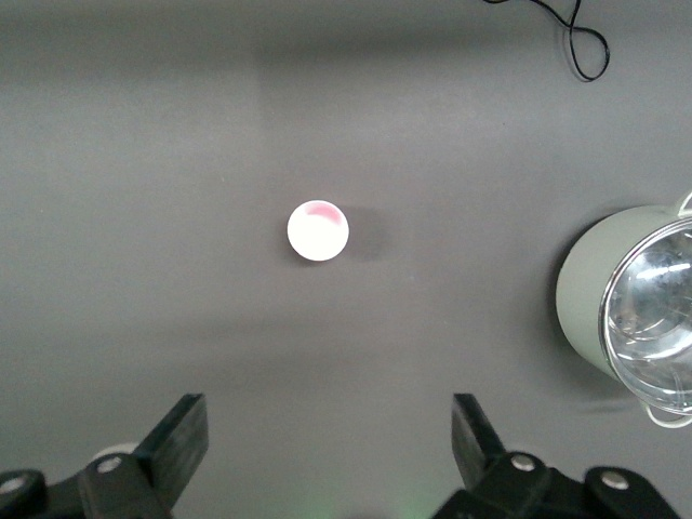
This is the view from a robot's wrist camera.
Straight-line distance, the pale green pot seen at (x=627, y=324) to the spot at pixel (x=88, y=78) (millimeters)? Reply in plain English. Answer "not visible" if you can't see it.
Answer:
The pale green pot seen at (x=627, y=324) and the spot at pixel (x=88, y=78) are 840 mm apart.
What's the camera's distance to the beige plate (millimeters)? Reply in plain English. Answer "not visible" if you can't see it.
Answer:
not visible
